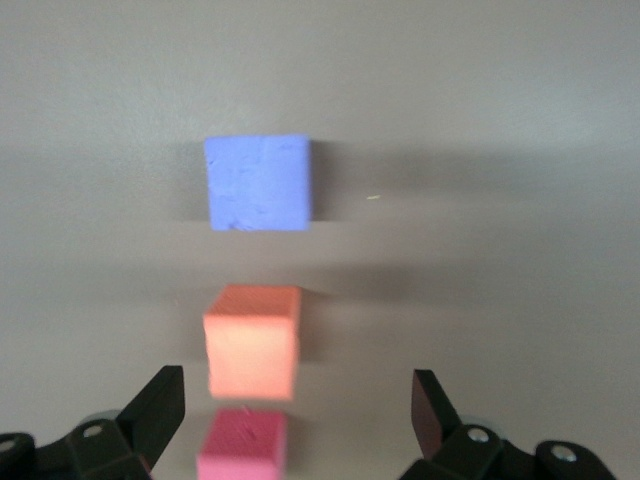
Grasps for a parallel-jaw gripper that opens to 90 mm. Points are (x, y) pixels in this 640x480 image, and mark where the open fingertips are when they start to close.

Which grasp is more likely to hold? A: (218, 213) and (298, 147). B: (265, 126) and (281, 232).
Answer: B

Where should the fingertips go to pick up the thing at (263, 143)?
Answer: [[206, 181], [327, 180]]

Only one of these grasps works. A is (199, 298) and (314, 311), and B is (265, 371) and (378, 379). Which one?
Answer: A

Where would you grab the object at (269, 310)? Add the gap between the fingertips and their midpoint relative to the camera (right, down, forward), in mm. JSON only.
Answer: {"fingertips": [[203, 329], [313, 339]], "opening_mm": 84, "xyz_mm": [-50, 69, 297]}

